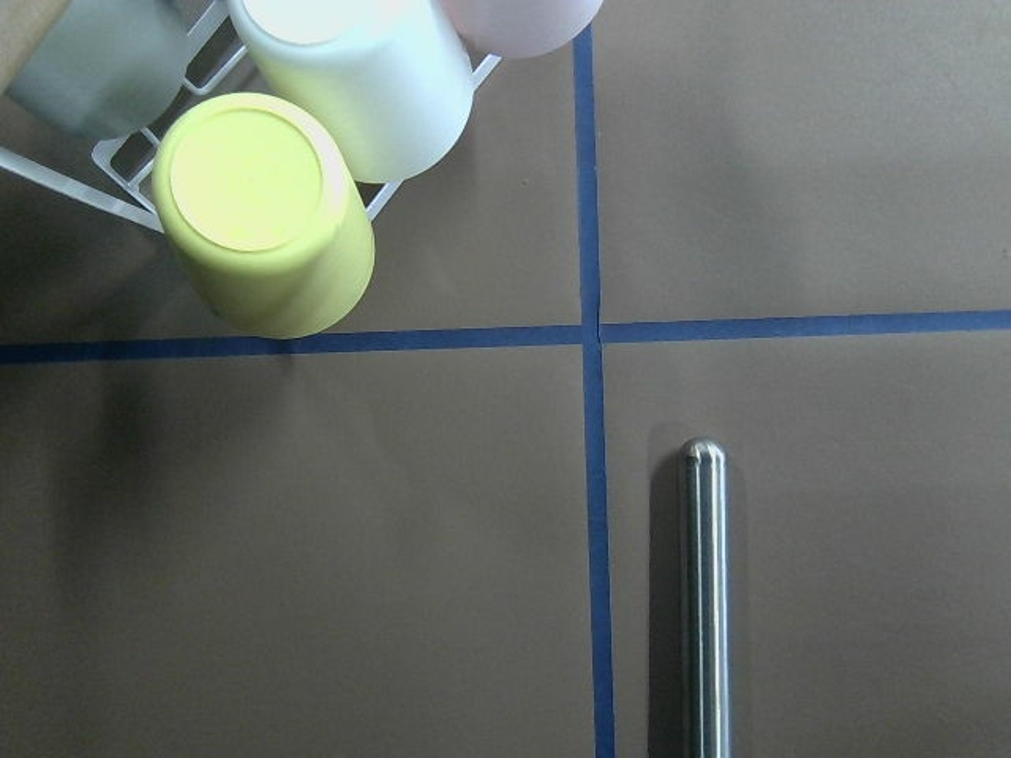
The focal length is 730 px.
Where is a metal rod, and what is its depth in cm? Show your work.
Position in the image: (703, 458)
Endpoints: (687, 599), (727, 598)
Span in the image = √((727 - 687)² + (599 - 598)²) = 40 px
True span ≈ 1.8 cm
Distance from the camera = focal length · true span / span in the image = 730 · 1.8 / 40 = 32.9 cm
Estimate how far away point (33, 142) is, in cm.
37.8
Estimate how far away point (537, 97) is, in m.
0.37
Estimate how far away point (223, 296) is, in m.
0.24
